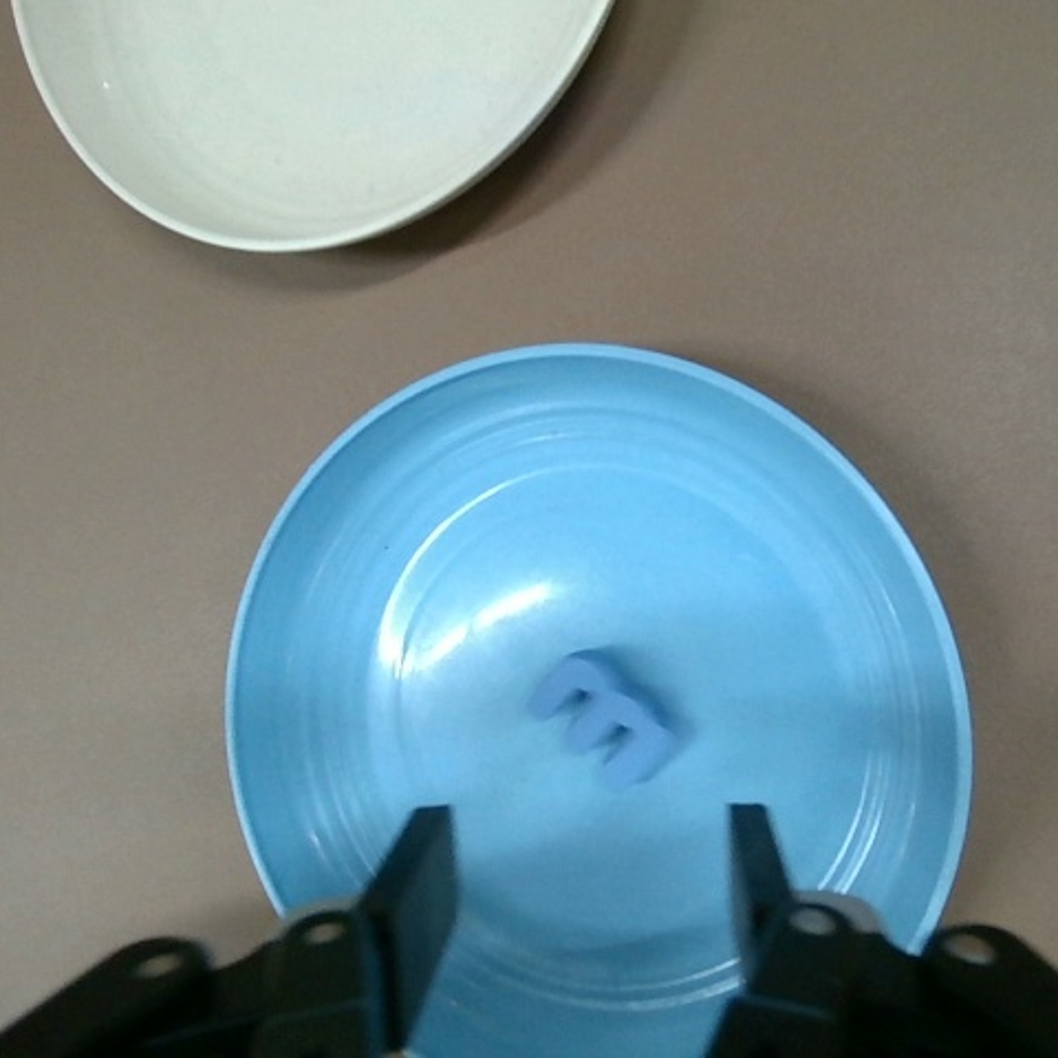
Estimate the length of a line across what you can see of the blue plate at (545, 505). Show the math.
True size ≈ 19.4 cm
Opposite edges: (228, 700), (966, 700)
Size in pixels = 966 - 228 = 738 px
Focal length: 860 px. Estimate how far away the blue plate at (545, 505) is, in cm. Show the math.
Distance = focal length * true size / size in pixels = 860 * 19.4 / 738 = 22.6 cm
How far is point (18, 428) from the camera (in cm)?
29.2
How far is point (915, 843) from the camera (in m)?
0.201
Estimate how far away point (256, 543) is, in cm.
26.9
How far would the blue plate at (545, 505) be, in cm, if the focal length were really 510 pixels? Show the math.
Distance = focal length * true size / size in pixels = 510 * 19.4 / 738 = 13.4 cm
